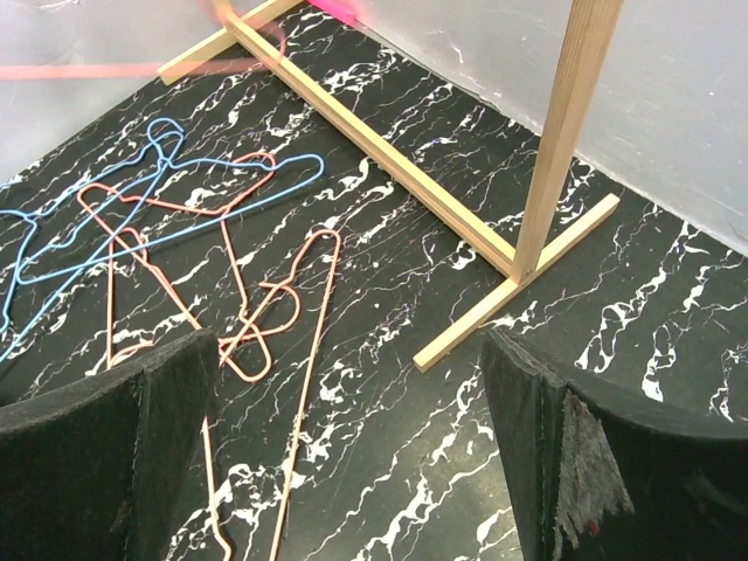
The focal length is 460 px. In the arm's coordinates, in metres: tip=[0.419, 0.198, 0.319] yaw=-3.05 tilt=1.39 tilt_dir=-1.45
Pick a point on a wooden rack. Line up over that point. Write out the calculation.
Wooden rack: pixel (593, 18)
Spot straight below the gripper: (414, 464)
Error right in the image ≈ 0.111 m
Error up in the image ≈ 0.145 m
Image right, in the arm's axes = (cos(yaw), sin(yaw)) = (cos(-3.05), sin(-3.05)) = (-0.996, -0.091)
Image up, in the arm's axes = (-sin(yaw), cos(yaw)) = (0.091, -0.996)
Move = error right × image right + error up × image up = 0.111 × (-0.996, -0.091) + 0.145 × (0.091, -0.996) = (-0.097, -0.155) m
Goal = tip + move = (0.419, 0.198) + (-0.097, -0.155) = (0.322, 0.043) m
Distance to move = √((-0.097)² + (-0.155)²) = 0.183 m
Already lined up (within 0.02 m)? 0.183 ≥ 0.02, so no
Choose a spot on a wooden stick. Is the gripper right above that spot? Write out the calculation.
Wooden stick: pixel (479, 314)
Spot straight below the gripper: (414, 464)
Error right in the image ≈ 0.072 m
Error up in the image ≈ 0.128 m
Image right, in the arm's axes = (cos(yaw), sin(yaw)) = (cos(-3.05), sin(-3.05)) = (-0.996, -0.091)
Image up, in the arm's axes = (-sin(yaw), cos(yaw)) = (0.091, -0.996)
Move = error right × image right + error up × image up = 0.072 × (-0.996, -0.091) + 0.128 × (0.091, -0.996) = (-0.060, -0.134) m
Goal = tip + move = (0.419, 0.198) + (-0.060, -0.134) = (0.359, 0.064) m
Distance to move = √((-0.060)² + (-0.134)²) = 0.147 m
Lined up (within 0.02 m)? 0.147 ≥ 0.02, so no
